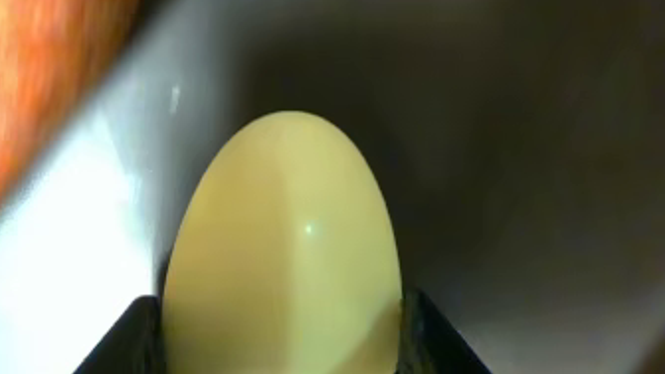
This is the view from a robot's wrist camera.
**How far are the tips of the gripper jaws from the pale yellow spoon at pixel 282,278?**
approx. 15 mm

